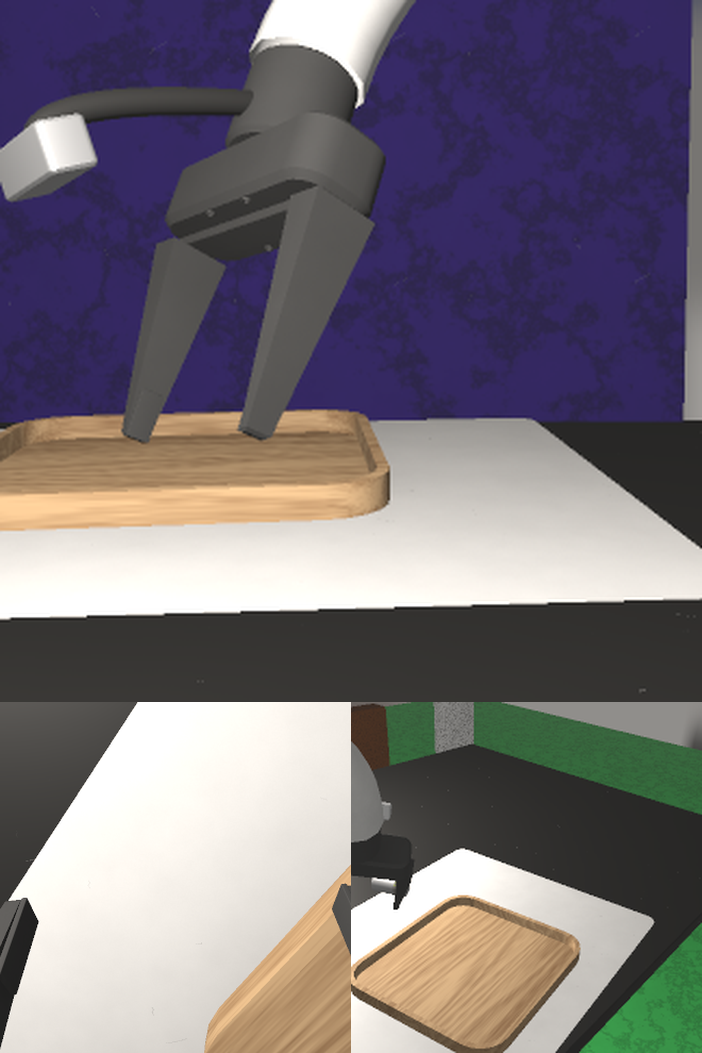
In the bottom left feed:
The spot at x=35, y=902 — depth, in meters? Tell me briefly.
0.216 m from the camera.
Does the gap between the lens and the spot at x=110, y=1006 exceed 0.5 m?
No.
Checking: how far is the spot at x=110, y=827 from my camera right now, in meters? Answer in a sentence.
That's 0.193 m.
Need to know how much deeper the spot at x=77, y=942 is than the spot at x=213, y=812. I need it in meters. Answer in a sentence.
Depth difference is 0.039 m.
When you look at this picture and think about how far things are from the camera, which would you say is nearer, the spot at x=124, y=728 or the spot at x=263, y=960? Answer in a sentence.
The spot at x=124, y=728 is nearer.
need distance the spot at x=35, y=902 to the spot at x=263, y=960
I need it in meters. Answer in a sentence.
I get 0.131 m.
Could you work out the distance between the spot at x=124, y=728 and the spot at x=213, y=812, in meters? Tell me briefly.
Roughly 0.060 m.
